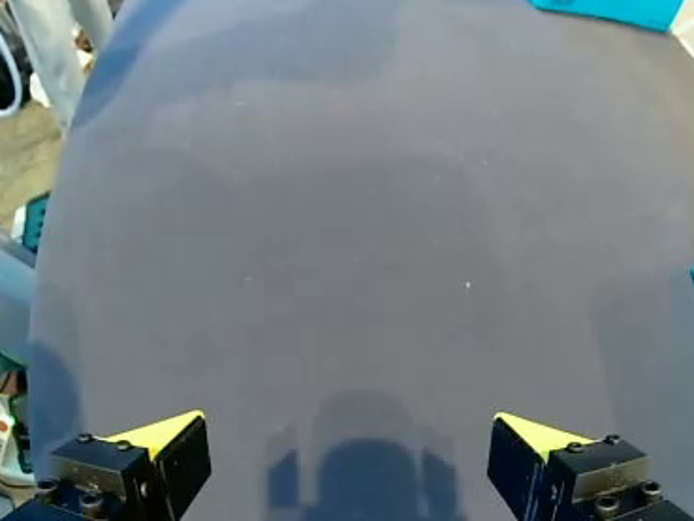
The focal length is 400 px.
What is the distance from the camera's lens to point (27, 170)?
54.89 inches

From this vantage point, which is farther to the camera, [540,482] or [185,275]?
[185,275]

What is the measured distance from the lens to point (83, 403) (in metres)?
0.263

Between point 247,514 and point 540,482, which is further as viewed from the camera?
point 247,514

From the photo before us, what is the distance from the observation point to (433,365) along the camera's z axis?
266 millimetres

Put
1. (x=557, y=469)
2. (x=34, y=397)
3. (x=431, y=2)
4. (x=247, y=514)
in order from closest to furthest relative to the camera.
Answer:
(x=557, y=469)
(x=247, y=514)
(x=34, y=397)
(x=431, y=2)

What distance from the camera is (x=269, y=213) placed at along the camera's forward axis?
12.63 inches

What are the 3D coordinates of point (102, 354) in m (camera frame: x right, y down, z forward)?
(-0.205, 0.077, 0.280)

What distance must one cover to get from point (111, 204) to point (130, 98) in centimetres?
15.6

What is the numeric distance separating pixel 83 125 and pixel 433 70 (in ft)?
1.367

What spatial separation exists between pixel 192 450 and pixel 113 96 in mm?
474

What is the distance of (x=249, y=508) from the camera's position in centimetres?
23.2

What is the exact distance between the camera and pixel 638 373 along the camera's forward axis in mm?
249

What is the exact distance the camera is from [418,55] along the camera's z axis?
391mm

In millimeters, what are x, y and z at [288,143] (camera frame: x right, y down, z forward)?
(-53, -107, 349)

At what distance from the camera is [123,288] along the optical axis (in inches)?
11.88

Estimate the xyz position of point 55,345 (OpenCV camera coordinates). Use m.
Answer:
(-0.267, 0.074, 0.284)

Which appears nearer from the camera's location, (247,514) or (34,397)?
(247,514)

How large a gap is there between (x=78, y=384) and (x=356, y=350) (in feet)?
0.789

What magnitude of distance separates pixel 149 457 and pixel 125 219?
31.4 cm

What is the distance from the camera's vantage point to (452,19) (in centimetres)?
42.1

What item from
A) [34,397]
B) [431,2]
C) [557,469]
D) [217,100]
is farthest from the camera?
[431,2]

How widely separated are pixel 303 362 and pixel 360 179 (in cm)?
15.6
